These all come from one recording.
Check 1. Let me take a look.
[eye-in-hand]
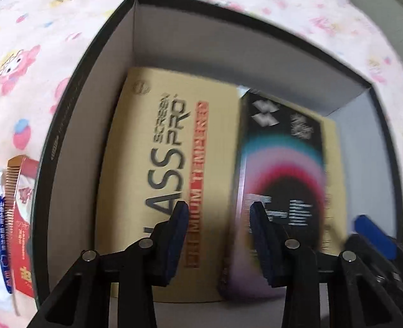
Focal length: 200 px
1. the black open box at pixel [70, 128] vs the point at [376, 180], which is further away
The point at [376, 180].
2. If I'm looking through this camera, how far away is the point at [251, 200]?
15.1 cm.
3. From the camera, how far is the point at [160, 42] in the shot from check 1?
15.7 cm.
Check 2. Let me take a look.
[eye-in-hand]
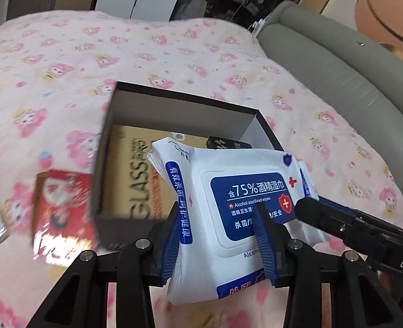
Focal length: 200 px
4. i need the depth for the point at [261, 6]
148.8 cm.
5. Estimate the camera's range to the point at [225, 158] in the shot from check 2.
13.8 cm.
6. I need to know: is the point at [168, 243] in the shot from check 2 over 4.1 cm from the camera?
Yes.
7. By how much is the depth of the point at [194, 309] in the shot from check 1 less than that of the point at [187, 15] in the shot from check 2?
138.7 cm.
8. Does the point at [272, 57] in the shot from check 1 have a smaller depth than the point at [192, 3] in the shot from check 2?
Yes.
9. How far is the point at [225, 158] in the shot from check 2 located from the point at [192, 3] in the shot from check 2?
201.4 cm.
